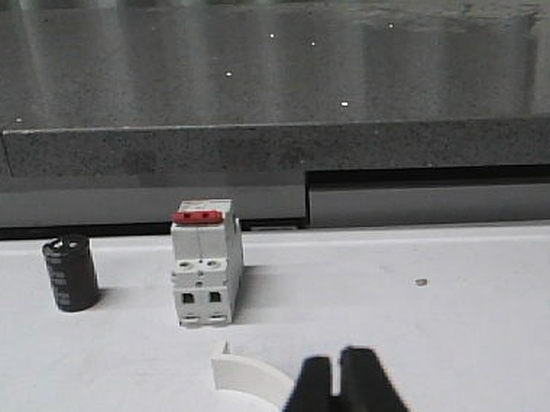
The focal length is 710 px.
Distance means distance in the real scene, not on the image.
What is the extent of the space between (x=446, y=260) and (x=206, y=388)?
8.32 inches

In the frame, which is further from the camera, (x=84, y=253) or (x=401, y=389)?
(x=84, y=253)

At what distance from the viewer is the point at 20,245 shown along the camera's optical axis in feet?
2.00

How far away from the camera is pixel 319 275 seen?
1.728 feet

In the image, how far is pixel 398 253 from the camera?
1.793 feet

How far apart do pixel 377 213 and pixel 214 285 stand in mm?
182

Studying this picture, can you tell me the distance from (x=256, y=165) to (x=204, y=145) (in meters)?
0.04

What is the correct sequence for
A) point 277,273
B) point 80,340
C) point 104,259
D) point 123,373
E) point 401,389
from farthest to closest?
1. point 104,259
2. point 277,273
3. point 80,340
4. point 123,373
5. point 401,389

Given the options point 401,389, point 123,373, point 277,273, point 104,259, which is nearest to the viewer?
point 401,389

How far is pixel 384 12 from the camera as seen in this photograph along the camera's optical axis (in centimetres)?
99.2

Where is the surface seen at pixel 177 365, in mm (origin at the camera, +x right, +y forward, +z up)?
(-59, 443, -97)

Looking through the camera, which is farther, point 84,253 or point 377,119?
point 377,119

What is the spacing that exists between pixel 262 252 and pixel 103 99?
0.21 meters

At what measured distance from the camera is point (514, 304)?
46.9 cm

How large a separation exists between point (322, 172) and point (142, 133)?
0.15m

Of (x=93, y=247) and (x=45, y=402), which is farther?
(x=93, y=247)

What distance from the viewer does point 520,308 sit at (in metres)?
0.47

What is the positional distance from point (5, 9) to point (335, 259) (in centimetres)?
103.5

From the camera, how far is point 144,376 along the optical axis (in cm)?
43.5

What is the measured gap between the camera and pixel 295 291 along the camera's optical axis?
1.668 ft

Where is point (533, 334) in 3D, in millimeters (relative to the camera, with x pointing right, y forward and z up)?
(162, 437, -81)

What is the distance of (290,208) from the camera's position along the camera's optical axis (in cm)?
59.4

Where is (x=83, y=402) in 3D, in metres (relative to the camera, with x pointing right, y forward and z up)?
(-0.108, 0.417, -0.112)
